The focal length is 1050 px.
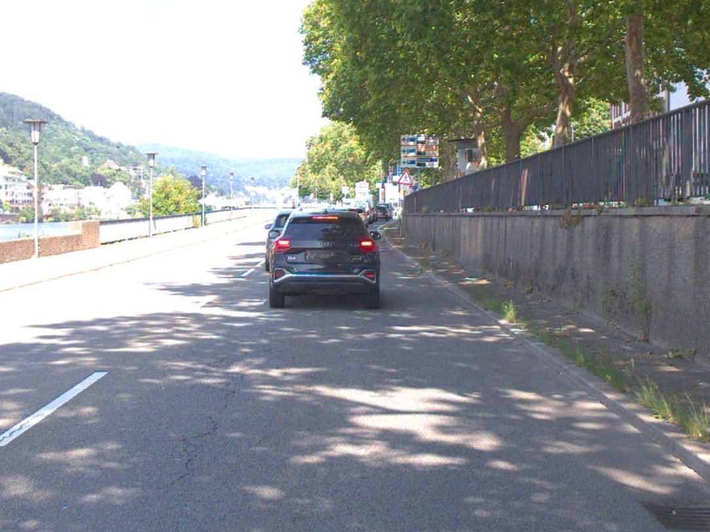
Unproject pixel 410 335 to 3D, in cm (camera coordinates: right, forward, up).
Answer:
(69, 1321, -83)

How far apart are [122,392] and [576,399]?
3.82 metres

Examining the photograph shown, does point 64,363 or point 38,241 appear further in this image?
point 38,241

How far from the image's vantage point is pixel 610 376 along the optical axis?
9241 mm

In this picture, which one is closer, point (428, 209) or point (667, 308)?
point (667, 308)

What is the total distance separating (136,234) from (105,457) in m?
46.6

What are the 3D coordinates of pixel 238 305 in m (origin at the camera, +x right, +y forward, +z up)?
(-1.87, 16.93, -0.60)

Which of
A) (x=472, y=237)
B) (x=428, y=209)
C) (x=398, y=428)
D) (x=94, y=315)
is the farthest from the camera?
(x=428, y=209)

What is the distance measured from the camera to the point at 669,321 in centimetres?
1116

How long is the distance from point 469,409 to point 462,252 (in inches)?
845

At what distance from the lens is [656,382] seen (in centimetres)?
911

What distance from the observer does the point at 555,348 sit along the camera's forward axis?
11304 mm

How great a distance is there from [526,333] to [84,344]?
5230mm

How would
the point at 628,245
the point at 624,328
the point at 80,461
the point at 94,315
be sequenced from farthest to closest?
the point at 94,315 > the point at 628,245 > the point at 624,328 > the point at 80,461

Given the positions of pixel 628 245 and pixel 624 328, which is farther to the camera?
pixel 628 245

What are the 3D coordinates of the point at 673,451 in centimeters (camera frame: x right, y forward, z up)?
(208, 695, -115)

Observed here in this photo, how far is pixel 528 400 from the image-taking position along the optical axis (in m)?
8.90

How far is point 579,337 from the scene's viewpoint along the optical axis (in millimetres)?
12295

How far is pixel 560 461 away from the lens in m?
6.68

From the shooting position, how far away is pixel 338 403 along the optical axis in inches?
336

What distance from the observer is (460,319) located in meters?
15.3

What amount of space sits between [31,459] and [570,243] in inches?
431

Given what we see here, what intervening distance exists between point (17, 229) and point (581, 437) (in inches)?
1308
